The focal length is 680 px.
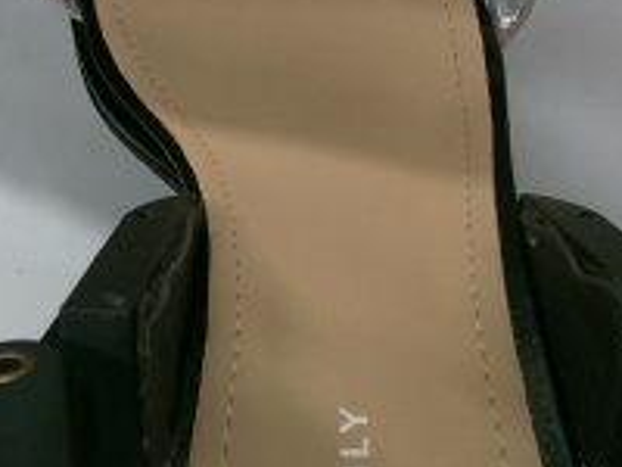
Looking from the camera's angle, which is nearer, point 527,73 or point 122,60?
point 122,60

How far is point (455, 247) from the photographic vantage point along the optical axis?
9.4 cm

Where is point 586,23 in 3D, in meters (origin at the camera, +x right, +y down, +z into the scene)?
(0.070, -0.054, 0.171)

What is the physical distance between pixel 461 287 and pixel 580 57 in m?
0.103

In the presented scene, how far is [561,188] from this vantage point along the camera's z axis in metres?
0.155

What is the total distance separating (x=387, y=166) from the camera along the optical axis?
10.1cm

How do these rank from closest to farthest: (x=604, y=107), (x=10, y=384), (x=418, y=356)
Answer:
(x=10, y=384) → (x=418, y=356) → (x=604, y=107)

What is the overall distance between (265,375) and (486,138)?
50 millimetres

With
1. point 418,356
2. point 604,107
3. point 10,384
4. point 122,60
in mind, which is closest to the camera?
point 10,384

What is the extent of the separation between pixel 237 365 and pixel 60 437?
0.030 meters

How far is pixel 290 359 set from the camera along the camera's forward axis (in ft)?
0.280

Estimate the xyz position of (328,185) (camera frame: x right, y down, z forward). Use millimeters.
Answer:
(2, -7, 99)

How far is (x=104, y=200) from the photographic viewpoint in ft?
0.514

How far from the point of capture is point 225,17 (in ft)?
0.408

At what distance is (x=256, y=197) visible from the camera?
9.8 cm

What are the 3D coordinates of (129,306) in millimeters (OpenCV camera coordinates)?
(-18, 7, 68)

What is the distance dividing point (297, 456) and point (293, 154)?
0.147 feet

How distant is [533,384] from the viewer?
0.084 metres

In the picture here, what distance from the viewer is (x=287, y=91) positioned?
0.112m

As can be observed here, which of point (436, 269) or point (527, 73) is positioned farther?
point (527, 73)

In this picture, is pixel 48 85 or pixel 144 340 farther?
pixel 48 85

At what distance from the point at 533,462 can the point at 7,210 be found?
0.128 metres
